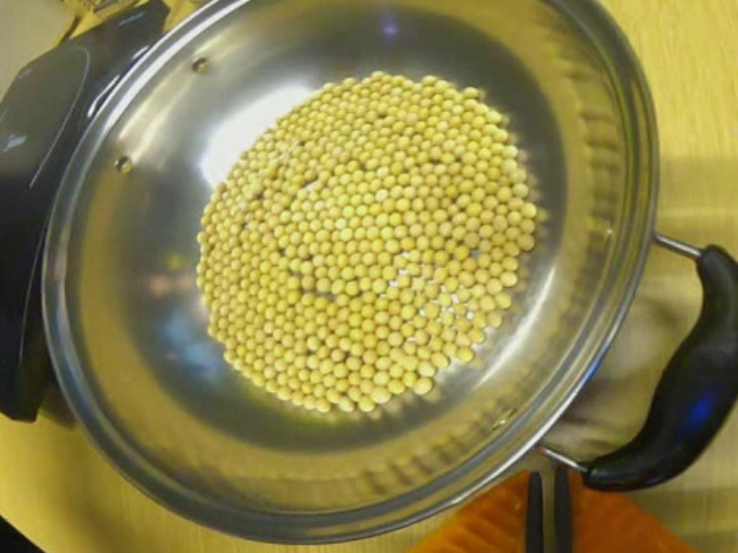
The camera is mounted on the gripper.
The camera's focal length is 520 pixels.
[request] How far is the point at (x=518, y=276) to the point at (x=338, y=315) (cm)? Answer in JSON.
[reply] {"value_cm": 7.7}
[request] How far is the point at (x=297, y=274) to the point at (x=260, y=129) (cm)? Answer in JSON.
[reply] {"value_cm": 9.7}
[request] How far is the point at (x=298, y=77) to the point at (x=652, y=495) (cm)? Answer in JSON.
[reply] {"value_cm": 27.4}
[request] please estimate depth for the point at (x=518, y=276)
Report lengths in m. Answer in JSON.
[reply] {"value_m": 0.179}
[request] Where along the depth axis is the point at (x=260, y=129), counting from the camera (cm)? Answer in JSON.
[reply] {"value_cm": 26.0}
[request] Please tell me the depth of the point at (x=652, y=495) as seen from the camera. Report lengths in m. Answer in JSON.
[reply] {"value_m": 0.150}
